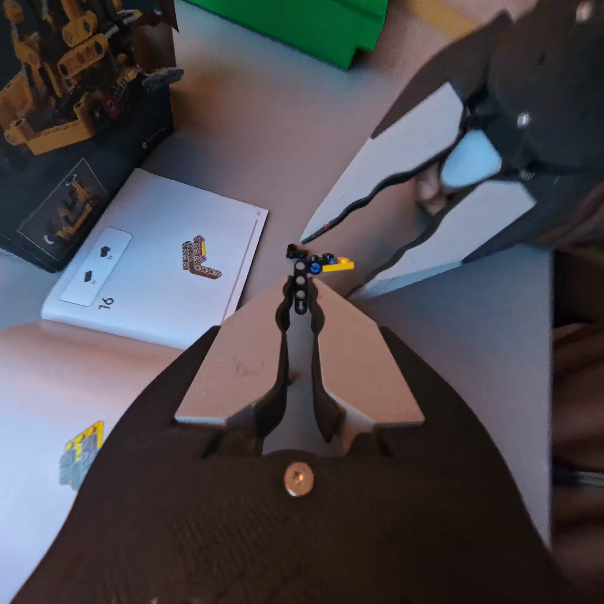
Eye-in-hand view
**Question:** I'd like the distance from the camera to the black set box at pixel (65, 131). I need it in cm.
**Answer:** Around 12.5 cm

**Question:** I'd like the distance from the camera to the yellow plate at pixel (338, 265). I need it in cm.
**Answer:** Around 13.3 cm

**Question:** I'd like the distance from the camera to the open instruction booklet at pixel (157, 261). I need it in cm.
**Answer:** Around 16.7 cm

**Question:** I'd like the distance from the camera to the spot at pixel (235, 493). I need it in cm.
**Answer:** Around 4.8 cm

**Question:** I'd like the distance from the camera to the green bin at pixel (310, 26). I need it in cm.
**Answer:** Around 25.8 cm

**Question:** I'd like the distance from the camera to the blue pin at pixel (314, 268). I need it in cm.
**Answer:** Around 13.4 cm

